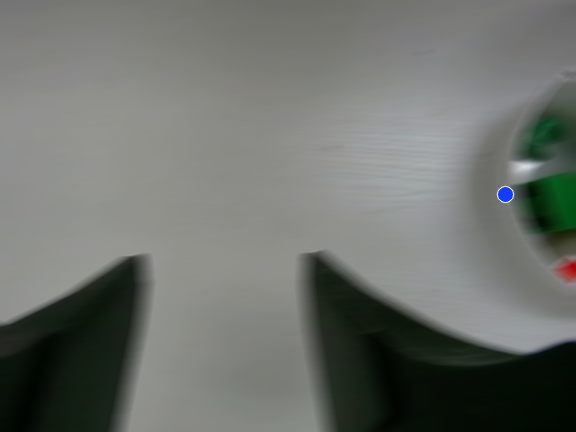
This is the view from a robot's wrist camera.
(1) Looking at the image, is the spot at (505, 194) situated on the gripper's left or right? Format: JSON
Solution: {"value": "right"}
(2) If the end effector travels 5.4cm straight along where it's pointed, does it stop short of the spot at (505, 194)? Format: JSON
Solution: {"value": true}
